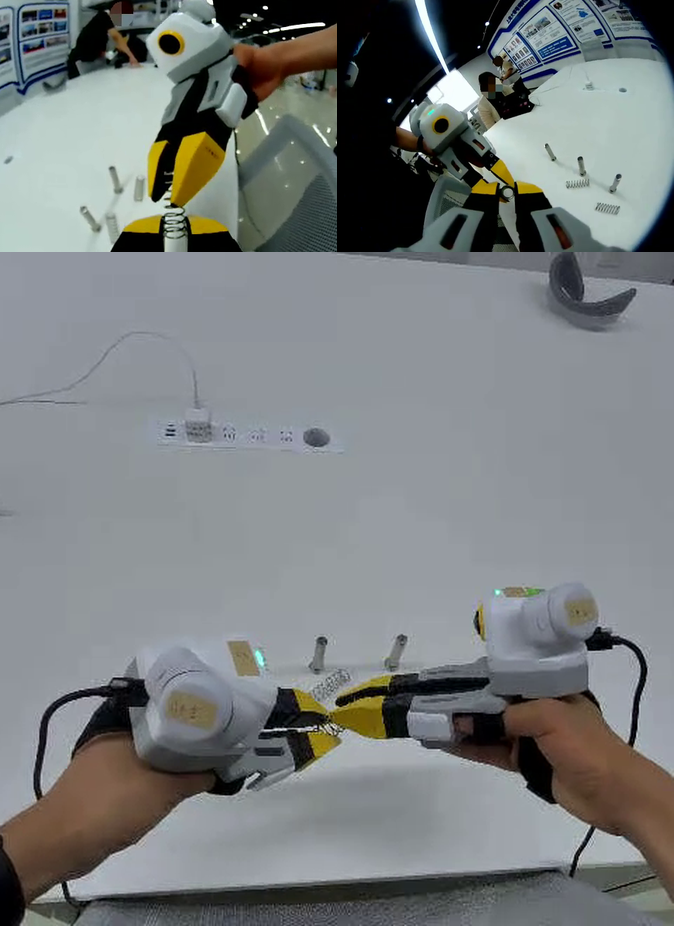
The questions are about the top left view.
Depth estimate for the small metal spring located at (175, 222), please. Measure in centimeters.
Looks like 10.4 centimeters.

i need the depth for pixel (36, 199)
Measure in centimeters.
It's 22.4 centimeters away.

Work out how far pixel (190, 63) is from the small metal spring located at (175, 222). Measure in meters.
About 0.142 meters apart.

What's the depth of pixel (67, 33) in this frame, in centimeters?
Roughly 194.0 centimeters from the viewpoint.

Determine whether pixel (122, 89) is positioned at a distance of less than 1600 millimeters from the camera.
yep

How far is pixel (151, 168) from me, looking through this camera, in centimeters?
The camera is 12.2 centimeters from pixel (151, 168).

